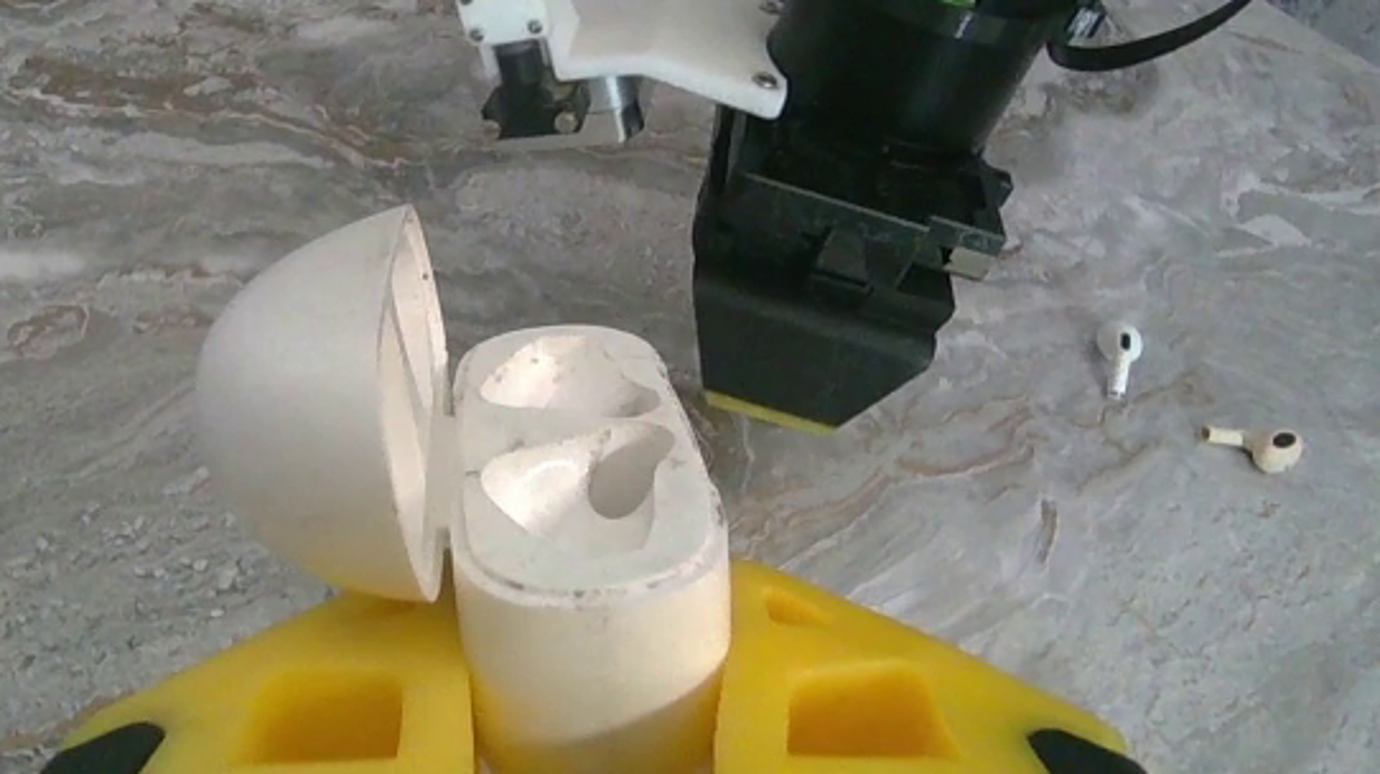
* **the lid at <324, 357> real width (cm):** 2.0
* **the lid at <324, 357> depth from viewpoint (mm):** 73
